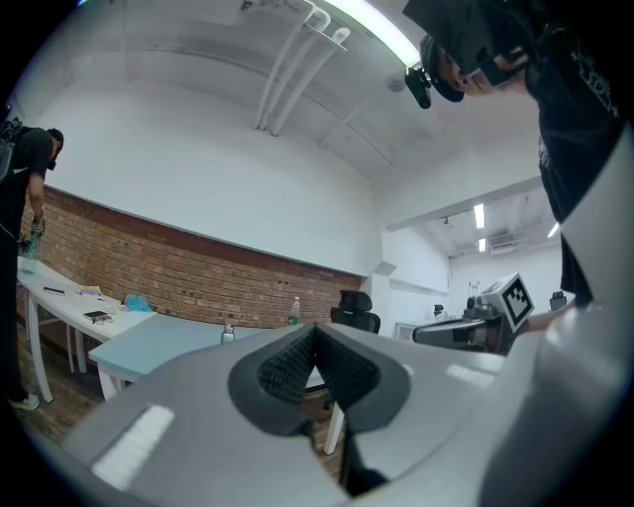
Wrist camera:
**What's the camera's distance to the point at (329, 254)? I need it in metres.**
1.52

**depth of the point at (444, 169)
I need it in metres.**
1.24

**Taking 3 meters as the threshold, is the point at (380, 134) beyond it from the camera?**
no

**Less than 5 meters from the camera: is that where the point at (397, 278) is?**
yes

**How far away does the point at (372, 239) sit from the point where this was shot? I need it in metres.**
1.88

